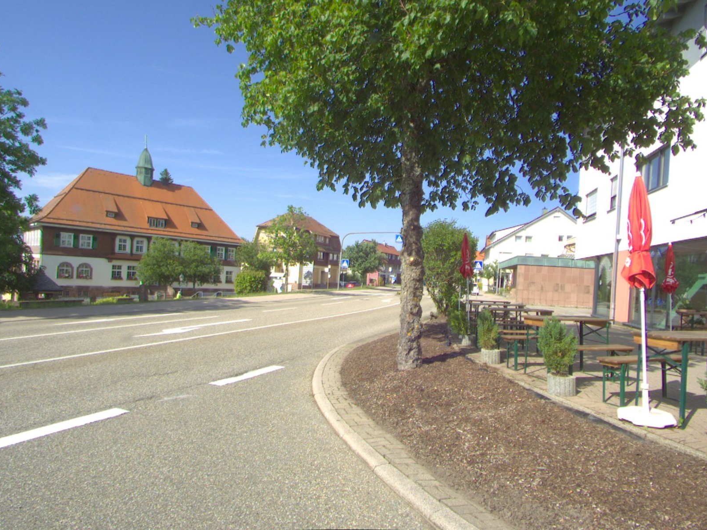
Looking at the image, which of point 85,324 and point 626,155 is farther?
point 85,324

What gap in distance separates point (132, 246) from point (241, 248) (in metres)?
14.6

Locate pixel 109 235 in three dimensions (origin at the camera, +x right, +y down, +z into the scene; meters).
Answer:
(-32.32, -3.75, 56.90)

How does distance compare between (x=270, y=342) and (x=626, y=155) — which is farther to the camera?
(x=270, y=342)

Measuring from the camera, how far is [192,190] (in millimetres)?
71447

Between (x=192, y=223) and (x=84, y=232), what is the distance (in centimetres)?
1516

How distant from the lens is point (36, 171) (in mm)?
17013

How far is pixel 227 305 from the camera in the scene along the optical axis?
20.6 m

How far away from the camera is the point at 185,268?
53876 mm

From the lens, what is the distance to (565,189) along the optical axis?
25.5 feet

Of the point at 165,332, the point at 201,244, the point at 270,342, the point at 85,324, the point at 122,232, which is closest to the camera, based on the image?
the point at 270,342

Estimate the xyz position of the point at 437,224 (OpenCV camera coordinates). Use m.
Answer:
(3.14, -1.47, 16.35)

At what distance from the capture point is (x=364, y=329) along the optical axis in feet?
44.0

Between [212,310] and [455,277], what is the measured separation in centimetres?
1019

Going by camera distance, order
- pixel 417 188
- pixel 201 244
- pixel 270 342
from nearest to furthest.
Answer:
pixel 417 188 < pixel 270 342 < pixel 201 244

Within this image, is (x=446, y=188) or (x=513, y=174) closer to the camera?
(x=513, y=174)

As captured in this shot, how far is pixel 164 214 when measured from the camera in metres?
63.4

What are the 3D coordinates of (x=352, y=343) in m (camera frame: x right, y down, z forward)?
(-0.01, 1.77, 10.14)

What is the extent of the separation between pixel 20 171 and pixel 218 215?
55.7m

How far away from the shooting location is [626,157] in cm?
713

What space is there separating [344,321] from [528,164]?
372 inches

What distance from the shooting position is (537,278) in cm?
3211

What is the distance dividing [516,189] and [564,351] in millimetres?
2864
